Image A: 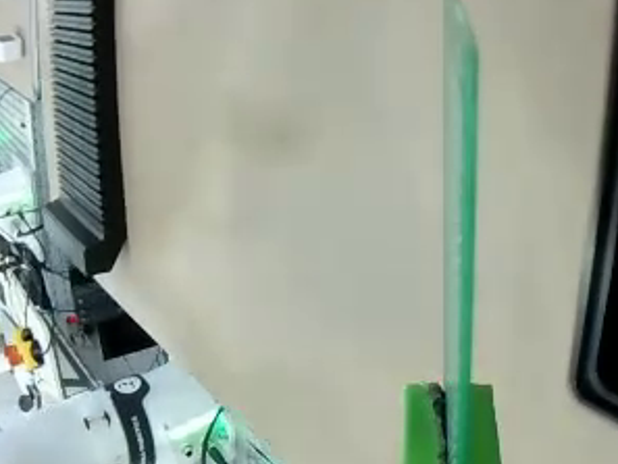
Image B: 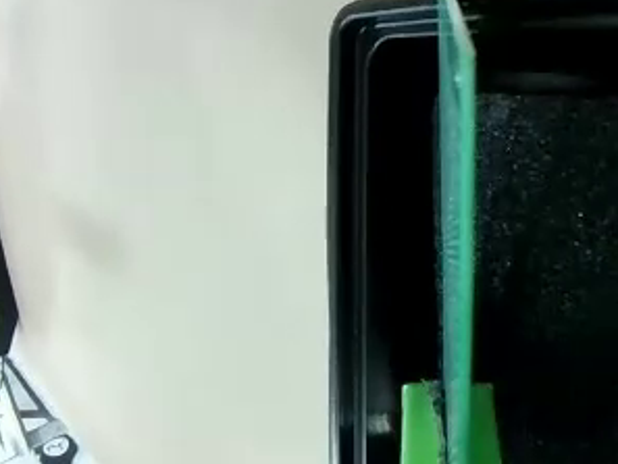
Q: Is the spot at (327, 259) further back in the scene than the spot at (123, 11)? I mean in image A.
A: no
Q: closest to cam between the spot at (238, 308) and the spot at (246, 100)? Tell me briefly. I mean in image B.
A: The spot at (246, 100) is in front.
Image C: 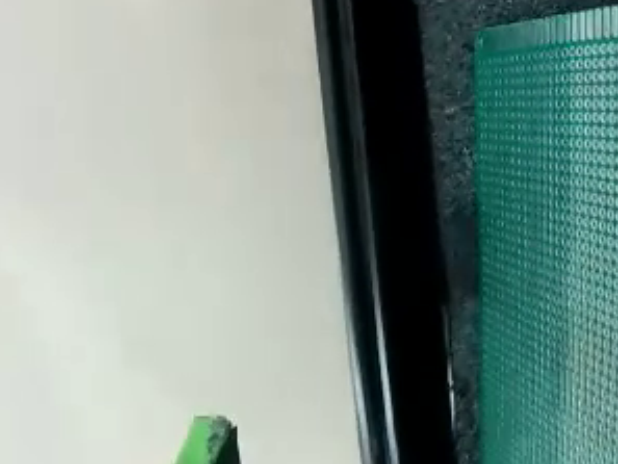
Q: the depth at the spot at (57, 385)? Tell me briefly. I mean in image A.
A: Depth: 205.5 cm.
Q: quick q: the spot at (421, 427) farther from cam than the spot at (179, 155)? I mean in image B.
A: no
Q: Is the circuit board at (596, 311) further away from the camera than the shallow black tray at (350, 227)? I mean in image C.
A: no
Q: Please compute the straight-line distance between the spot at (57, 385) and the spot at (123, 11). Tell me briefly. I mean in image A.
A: I'd say 162.3 cm.
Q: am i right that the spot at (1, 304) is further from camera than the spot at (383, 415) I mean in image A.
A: yes
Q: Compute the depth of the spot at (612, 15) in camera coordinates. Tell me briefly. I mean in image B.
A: Somewhere near 11.8 cm.
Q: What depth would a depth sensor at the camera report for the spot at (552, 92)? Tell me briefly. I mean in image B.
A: Looks like 14.3 cm.
